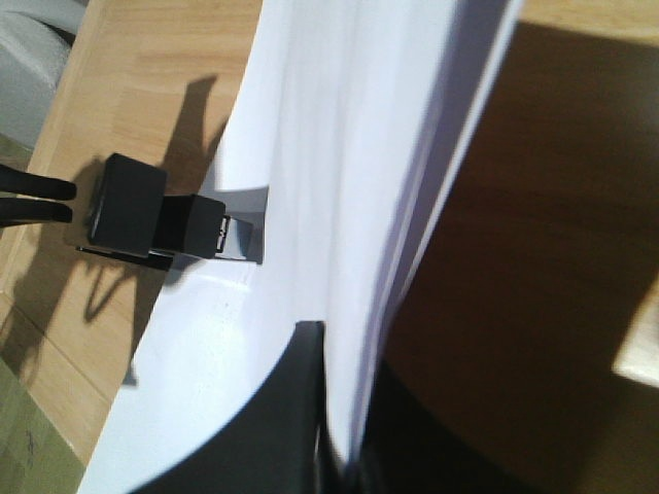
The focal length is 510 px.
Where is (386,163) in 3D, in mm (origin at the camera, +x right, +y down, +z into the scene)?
(12, -14, 97)

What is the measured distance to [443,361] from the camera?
17.8cm

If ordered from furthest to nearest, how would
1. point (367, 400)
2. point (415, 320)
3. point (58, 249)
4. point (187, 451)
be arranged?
point (58, 249), point (187, 451), point (415, 320), point (367, 400)

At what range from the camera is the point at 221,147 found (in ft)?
0.899

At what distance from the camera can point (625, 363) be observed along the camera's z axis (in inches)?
5.69

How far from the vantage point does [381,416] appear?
7.7 cm

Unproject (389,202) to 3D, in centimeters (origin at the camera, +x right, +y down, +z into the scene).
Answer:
(1.2, -0.6, 9.2)

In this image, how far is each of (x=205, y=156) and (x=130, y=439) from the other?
0.515 ft

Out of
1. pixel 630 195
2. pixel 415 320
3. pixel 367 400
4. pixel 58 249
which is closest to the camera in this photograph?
pixel 367 400

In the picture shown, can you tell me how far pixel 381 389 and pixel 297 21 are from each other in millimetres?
230

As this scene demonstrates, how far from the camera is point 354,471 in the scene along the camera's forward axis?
0.073 meters

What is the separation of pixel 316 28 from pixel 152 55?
18.6 centimetres

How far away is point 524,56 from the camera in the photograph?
187 millimetres

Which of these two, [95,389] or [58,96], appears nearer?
[95,389]

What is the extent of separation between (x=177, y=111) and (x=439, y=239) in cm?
20.9

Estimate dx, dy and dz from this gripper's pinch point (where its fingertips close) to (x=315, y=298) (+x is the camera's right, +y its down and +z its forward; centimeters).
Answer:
(-0.3, -0.5, 7.3)

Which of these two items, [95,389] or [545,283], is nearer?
[545,283]

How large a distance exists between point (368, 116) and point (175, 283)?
0.190 m

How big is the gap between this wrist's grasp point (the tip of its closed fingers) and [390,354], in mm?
76

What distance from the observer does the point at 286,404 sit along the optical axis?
80mm

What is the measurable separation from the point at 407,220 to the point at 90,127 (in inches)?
14.67

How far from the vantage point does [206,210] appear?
0.670ft

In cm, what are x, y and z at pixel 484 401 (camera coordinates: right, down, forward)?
(5.2, 5.5, 16.6)

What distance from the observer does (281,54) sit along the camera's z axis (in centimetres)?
28.3

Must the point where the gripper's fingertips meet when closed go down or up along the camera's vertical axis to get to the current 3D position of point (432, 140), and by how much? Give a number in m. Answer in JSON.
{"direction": "up", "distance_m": 0.048}

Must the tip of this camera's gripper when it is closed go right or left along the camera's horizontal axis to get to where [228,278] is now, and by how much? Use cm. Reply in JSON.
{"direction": "left", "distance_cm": 4.7}

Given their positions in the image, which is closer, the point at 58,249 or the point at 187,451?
the point at 187,451
